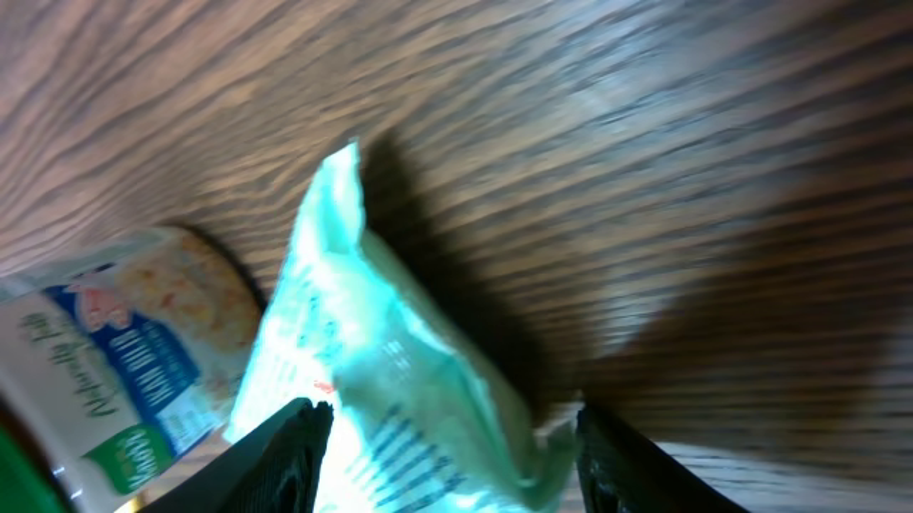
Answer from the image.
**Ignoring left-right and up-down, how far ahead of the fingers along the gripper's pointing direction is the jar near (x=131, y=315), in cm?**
~2.5 centimeters

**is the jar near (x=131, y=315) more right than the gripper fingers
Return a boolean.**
false

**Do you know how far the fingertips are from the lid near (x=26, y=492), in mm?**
~87 millimeters

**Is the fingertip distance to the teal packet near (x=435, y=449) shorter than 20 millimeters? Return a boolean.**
true

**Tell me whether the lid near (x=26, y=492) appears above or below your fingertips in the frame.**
below

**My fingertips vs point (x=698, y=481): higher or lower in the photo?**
higher

